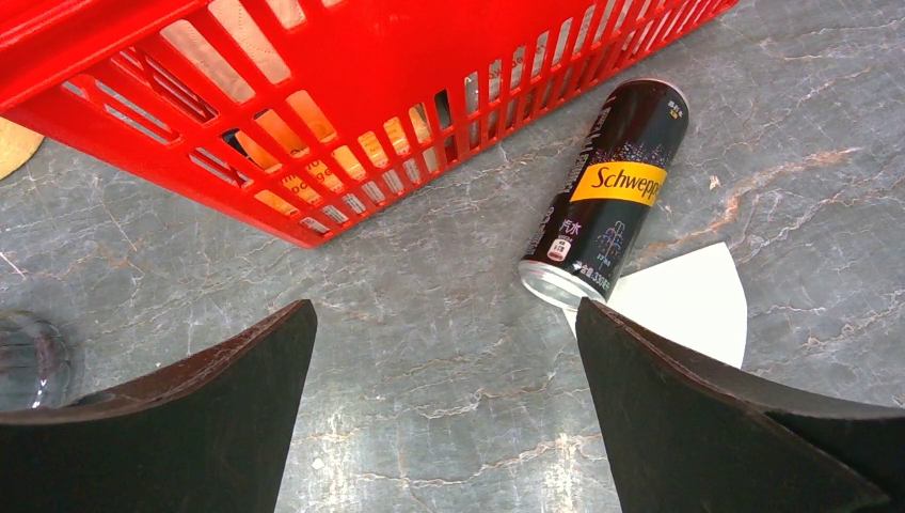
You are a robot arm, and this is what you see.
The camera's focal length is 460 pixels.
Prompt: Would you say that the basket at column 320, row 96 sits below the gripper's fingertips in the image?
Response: no

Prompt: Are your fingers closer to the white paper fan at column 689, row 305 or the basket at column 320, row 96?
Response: basket

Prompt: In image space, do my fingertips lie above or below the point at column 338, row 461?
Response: above

